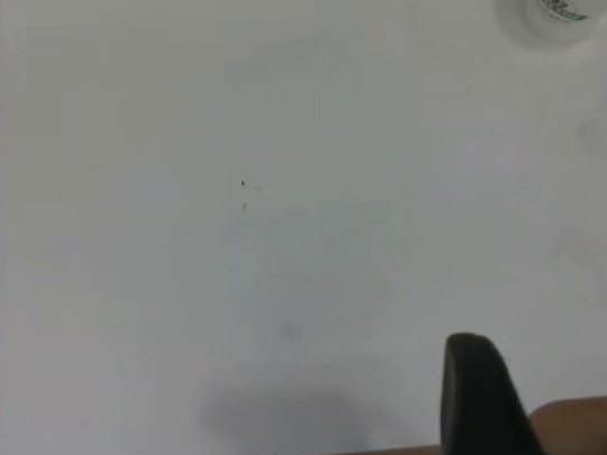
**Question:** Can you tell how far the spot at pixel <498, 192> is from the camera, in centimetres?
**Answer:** 58.4

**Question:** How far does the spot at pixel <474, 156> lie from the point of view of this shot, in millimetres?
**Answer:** 592

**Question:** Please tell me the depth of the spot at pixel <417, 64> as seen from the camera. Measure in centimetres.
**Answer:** 61.2

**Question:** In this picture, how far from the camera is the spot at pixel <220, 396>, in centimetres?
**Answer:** 57.1

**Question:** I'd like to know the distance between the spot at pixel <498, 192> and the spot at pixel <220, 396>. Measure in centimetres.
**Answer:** 28.9

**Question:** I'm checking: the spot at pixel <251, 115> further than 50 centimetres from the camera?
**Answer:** Yes

